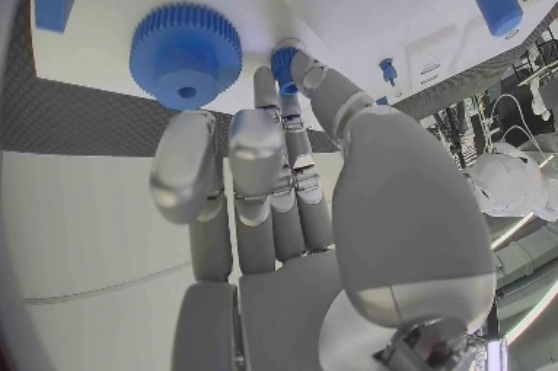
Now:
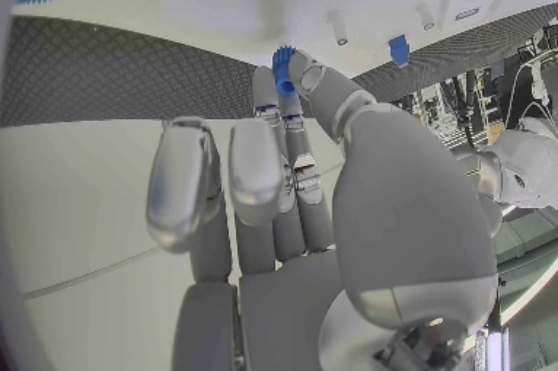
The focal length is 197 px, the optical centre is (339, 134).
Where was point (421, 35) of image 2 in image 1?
[399, 94]
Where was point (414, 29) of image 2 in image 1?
[392, 93]
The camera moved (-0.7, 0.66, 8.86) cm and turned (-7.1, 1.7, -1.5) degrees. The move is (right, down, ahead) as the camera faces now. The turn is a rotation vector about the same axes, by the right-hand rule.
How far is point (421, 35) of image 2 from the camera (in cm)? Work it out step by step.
Match in image 1: (399, 94)
Lens distortion: too large to triangulate
Depth ≈ 20.3 cm
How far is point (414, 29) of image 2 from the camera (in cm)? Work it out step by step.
Match in image 1: (392, 93)
Lens distortion: too large to triangulate
Depth ≈ 18.5 cm
